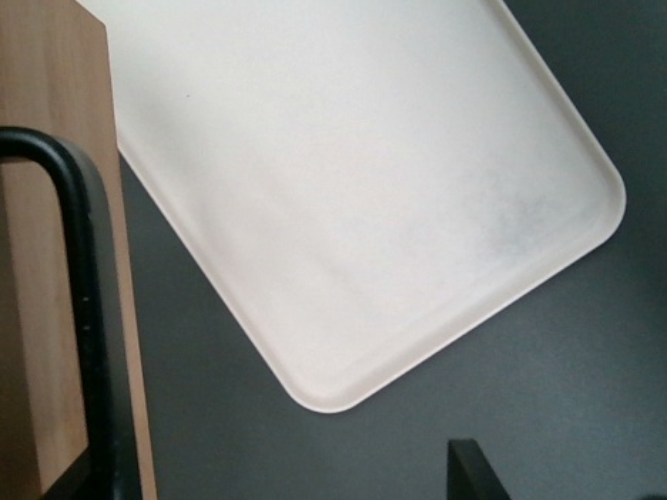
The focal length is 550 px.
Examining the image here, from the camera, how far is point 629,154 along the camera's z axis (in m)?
0.38

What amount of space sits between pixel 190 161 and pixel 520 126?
0.750 feet

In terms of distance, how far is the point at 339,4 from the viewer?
376 millimetres

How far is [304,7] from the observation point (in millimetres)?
376

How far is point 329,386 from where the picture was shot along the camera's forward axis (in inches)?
15.38

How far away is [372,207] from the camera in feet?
1.26

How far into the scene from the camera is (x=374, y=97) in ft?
1.24

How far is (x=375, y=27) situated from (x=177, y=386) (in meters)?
0.29

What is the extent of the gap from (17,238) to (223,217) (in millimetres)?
233

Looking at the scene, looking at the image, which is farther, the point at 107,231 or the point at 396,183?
the point at 396,183

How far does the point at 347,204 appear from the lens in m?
0.38

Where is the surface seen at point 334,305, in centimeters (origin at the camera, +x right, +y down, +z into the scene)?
(0.0, 3.9, 38.8)

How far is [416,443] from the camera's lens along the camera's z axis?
393mm

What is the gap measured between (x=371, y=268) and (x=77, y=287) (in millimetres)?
277

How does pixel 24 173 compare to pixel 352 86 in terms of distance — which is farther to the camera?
pixel 352 86

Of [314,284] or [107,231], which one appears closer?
[107,231]

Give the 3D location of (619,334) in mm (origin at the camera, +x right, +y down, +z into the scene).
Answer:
(198, 58, 384)
